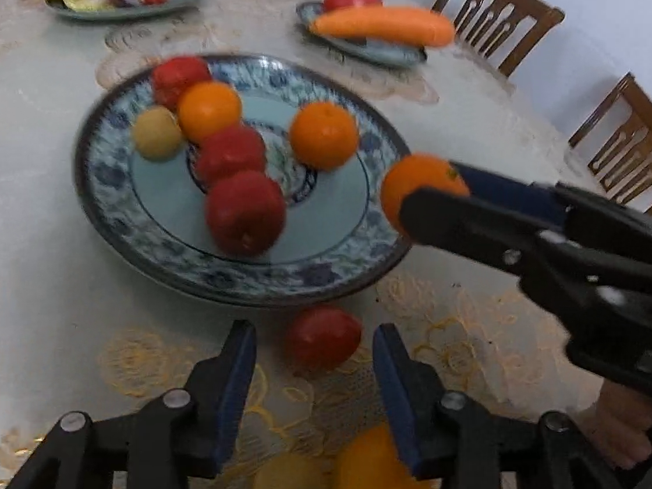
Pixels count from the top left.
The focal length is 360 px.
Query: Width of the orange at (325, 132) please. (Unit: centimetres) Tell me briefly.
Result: Measured across, the orange at (325, 132) comes to 3.4 cm.
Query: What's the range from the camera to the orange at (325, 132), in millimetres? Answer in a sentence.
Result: The estimated depth of the orange at (325, 132) from the camera is 164 mm.
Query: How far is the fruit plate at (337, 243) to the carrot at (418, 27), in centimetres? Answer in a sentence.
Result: The direct distance between the fruit plate at (337, 243) and the carrot at (418, 27) works out to 27.0 cm.
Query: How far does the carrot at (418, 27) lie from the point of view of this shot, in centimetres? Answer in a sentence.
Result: In this image, the depth of the carrot at (418, 27) is roughly 29.8 cm.
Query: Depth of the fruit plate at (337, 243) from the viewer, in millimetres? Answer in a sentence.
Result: The range from the camera to the fruit plate at (337, 243) is 161 mm.
